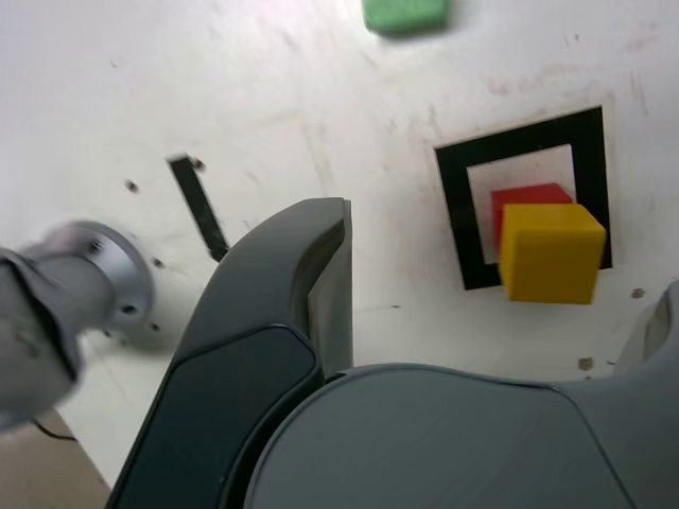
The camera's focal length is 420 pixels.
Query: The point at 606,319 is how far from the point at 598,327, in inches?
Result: Approximately 0.3in.
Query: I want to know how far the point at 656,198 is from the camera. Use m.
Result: Roughly 0.248m.
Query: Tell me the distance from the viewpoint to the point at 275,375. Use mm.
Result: 68mm from the camera.
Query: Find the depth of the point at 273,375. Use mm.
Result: 68mm, roughly.
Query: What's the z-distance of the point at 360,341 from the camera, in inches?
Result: Its depth is about 13.5in.
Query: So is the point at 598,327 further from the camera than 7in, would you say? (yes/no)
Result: Yes
